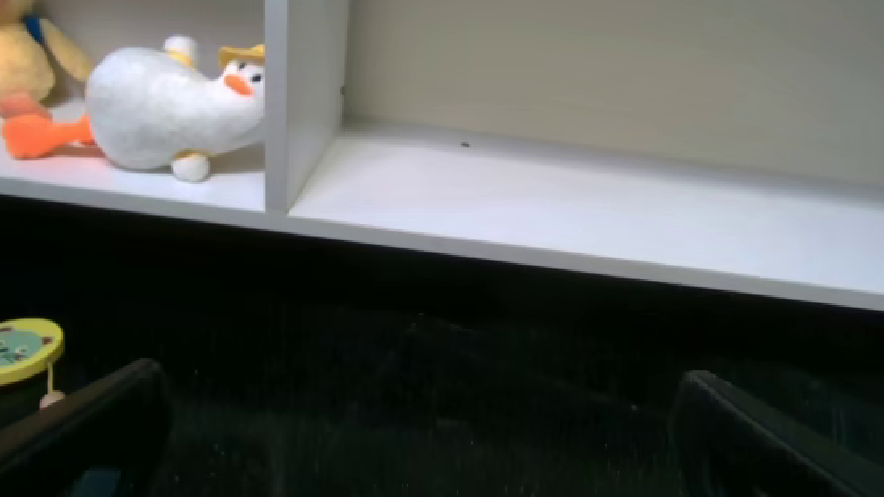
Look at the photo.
Question: What's the forward offset of the white divider at (292, 60) from the fingertips along the tool axis?
A: 8.4 inches
B: 3.9 inches
Answer: A

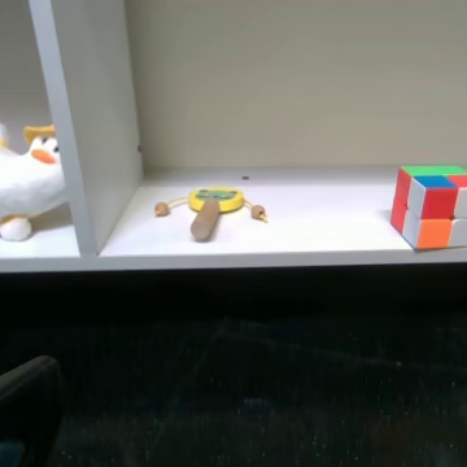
Question: What's the forward offset of the wooden handle at (204, 225) from the fingertips along the tool axis?
A: 8.4 inches
B: 5.2 inches
Answer: A

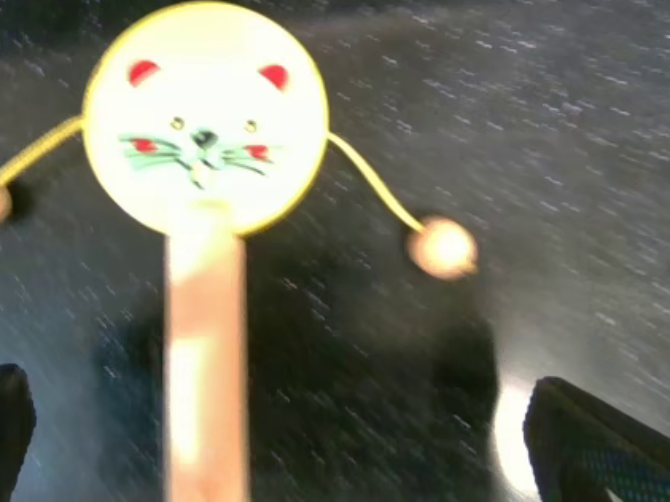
Question: What's the forward offset of the wooden handle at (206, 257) from the fingertips along the tool axis?
A: 0.8 inches
B: 1.3 inches
Answer: A

